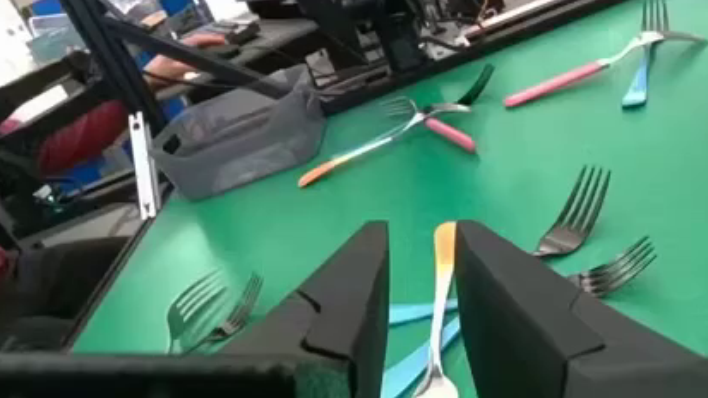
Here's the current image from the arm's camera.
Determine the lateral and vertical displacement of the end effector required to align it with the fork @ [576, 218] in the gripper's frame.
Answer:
12.6 cm to the right / 11.3 cm down
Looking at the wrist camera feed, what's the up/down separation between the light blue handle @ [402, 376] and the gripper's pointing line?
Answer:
16.6 cm down
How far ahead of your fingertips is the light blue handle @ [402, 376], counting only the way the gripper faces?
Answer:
14.5 cm
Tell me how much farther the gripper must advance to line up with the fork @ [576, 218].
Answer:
23.0 cm
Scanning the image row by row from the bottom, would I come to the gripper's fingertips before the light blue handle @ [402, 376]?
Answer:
no
